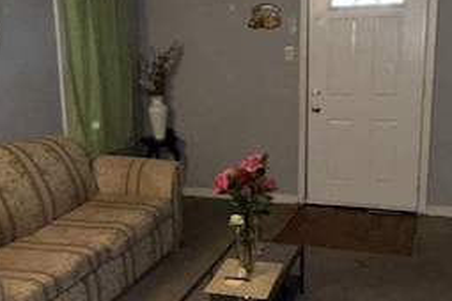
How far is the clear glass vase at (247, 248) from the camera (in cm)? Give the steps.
Opposite edges: (244, 215), (248, 281)
Physical span ~ 29.8 cm
Span in the image = sqrt((248 - 244)**2 + (281 - 215)**2) = 66 px
Focal length ~ 620 px
Depth = focal length * physical span / span in the image = 620 * 29.8 / 66 = 279.9 cm
